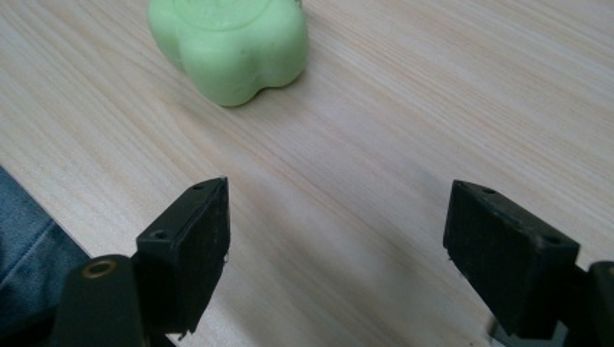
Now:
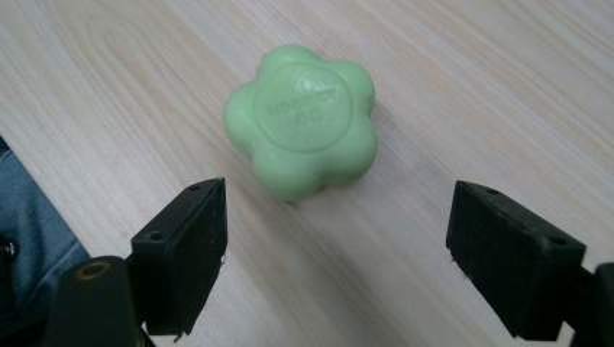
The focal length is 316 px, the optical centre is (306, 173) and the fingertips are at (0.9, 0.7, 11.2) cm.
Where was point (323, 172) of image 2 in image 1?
[251, 51]
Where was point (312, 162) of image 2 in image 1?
[236, 39]
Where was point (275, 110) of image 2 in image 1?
[194, 1]
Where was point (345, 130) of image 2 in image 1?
[266, 5]
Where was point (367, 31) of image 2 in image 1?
out of view
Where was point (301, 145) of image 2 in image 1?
[223, 22]
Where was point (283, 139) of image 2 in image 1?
[204, 21]
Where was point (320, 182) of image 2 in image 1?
[253, 69]
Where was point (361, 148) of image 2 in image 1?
[285, 19]
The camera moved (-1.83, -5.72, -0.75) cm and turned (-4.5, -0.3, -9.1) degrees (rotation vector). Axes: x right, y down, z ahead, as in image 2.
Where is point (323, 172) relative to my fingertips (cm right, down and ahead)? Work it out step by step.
Same point in image 1: (251, 51)
Lens distortion: small
With the camera's turn undone = (251, 51) rotated by (4.5, 0.3, 9.1) degrees = (273, 14)
Disparity in y = 14 - 172 = -158 px
Pixels from centre = 14 - 173 = -159 px
Depth = (focal length · move down - pixels from centre · move ahead) / disparity = (316 · (-5.72) - (-159) · (-0.75)) / (-158) = (-1807.52 - 119.25) / (-158) = -1926.77 / (-158) = 12.2 cm
Right of the camera = (x - centre x) · depth / focal length = (323 - 306) · 12.2 / 316 = 0.7 cm
Down from the camera = (y - centre y) · depth / focal length = (172 - 173) · 12.2 / 316 = 0.0 cm
From the fingertips = (right, down, depth) - fingertips = (0.7, 0.0, 12.2) - (0.9, 0.7, 11.2) = (-0.2, -0.7, 1.0) cm
If I closed now, would that point be between the fingertips? maybe
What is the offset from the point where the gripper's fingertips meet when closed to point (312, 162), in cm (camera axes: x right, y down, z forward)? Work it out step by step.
Same point in image 1: (236, 39)
Lens distortion: small
With the camera's turn undone = (236, 39) rotated by (4.5, 0.3, 9.1) degrees = (260, -1)
Disparity in y = -1 - 162 = -163 px
Pixels from centre = -1 - 173 = -174 px
Depth = (focal length · move down - pixels from centre · move ahead) / disparity = (316 · (-5.72) - (-174) · (-0.75)) / (-163) = (-1807.52 - 130.5) / (-163) = -1938.02 / (-163) = 11.9 cm
Right of the camera = (x - centre x) · depth / focal length = (312 - 306) · 11.9 / 316 = 0.2 cm
Down from the camera = (y - centre y) · depth / focal length = (162 - 173) · 11.9 / 316 = -0.4 cm
From the fingertips = (right, down, depth) - fingertips = (0.2, -0.4, 11.9) - (0.9, 0.7, 11.2) = (-0.7, -1.1, 0.7) cm
If I closed now, would that point be between the fingertips? maybe
